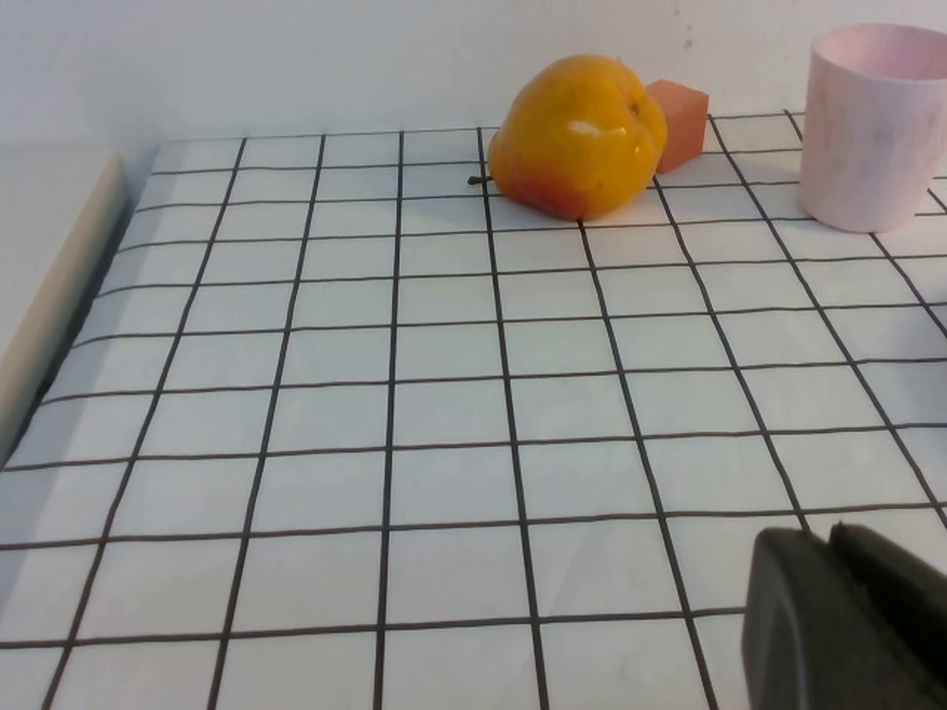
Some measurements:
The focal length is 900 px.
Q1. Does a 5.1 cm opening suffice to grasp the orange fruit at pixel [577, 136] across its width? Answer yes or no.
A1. no

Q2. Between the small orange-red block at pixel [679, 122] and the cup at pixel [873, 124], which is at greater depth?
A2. the small orange-red block

